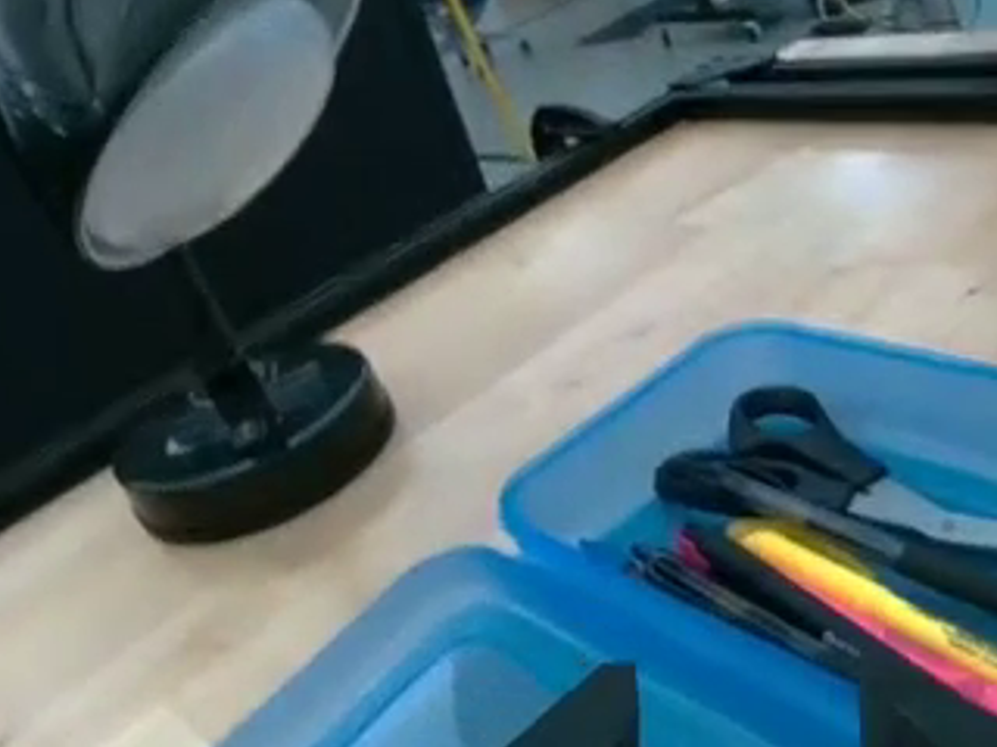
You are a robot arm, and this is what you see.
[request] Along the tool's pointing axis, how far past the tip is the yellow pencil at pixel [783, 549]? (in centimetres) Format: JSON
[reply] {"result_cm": 19.0}
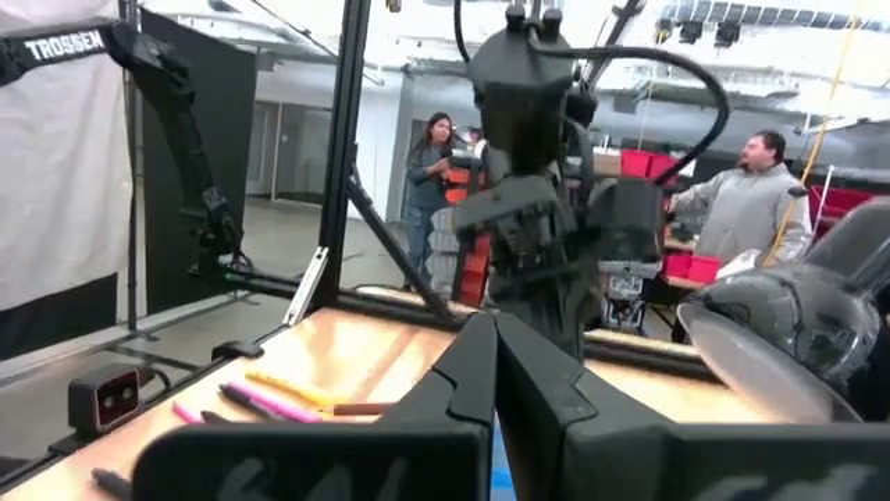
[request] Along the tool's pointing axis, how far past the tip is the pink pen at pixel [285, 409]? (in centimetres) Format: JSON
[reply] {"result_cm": 28.1}
